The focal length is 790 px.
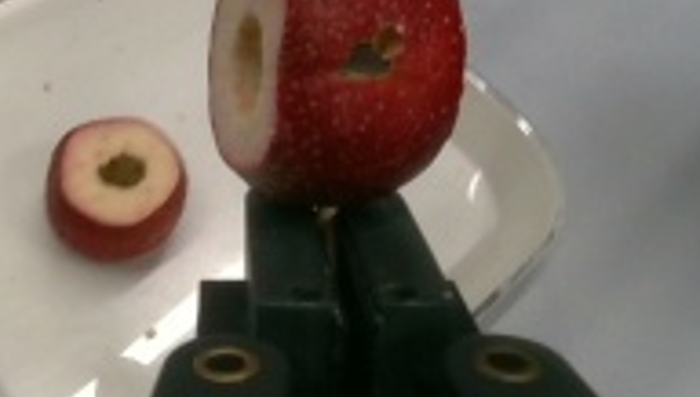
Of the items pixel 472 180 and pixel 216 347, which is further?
pixel 472 180

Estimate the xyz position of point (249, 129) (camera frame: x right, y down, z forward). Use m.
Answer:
(-0.012, -0.008, 0.088)

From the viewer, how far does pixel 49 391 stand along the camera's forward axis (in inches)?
6.04

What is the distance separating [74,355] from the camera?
159 millimetres

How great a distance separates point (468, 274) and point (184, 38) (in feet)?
0.323

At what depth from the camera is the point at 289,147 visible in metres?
0.084

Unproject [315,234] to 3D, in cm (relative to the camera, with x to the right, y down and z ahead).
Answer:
(-0.4, 0.4, 9.0)

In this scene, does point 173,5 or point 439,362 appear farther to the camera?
point 173,5

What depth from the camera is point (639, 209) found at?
242mm

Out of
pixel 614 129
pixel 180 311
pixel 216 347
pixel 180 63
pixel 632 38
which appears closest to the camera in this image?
pixel 216 347

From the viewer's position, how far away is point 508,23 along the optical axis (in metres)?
0.270

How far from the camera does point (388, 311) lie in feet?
0.249

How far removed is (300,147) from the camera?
0.275 ft

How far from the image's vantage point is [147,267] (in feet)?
0.574

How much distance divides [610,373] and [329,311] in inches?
5.81

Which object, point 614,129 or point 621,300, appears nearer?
point 621,300

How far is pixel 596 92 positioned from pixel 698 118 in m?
0.037

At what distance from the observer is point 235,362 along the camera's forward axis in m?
0.072

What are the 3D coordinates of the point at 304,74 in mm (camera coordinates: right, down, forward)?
(-5, -13, 80)

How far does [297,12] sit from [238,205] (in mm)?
116

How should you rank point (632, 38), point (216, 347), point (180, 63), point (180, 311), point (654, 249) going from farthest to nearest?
point (632, 38) > point (654, 249) > point (180, 63) > point (180, 311) > point (216, 347)

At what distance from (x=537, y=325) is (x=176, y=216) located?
0.096 metres

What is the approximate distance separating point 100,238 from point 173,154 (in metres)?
0.024
